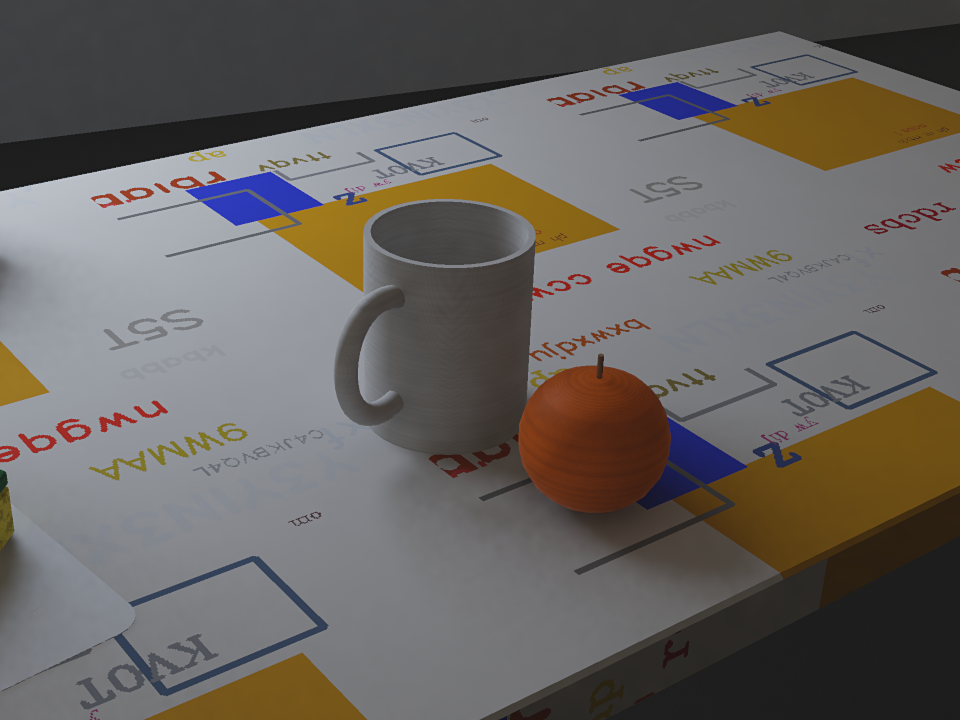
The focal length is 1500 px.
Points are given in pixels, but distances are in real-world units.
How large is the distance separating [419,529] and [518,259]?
11.9cm

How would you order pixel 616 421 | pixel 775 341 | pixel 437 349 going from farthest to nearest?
1. pixel 775 341
2. pixel 437 349
3. pixel 616 421

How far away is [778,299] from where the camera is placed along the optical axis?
31.61 inches

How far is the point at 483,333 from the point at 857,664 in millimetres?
1279

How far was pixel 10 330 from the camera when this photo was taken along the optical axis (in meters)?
0.74

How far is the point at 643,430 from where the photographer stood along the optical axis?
23.21 inches

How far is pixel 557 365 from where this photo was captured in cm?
72.9

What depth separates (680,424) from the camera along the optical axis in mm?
683

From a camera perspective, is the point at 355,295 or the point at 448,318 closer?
the point at 448,318

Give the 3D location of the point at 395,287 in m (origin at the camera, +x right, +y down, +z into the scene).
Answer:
(-0.035, -0.030, 0.621)

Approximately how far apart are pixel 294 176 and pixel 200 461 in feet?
1.09

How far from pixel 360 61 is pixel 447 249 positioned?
9.456 ft

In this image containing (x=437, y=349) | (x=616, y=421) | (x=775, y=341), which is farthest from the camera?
(x=775, y=341)

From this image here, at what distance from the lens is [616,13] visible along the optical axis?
374.4 centimetres

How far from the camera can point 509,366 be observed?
2.122ft

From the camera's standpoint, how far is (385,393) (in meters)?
0.65

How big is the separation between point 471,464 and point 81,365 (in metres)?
0.20

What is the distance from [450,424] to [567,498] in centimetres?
7.3

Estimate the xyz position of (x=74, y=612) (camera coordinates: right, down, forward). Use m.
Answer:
(-0.148, 0.092, 0.549)

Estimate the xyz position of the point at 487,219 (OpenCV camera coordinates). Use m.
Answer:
(0.003, -0.063, 0.673)

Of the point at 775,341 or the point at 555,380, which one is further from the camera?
the point at 775,341

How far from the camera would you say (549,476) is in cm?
59.5

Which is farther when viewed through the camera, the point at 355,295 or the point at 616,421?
the point at 355,295
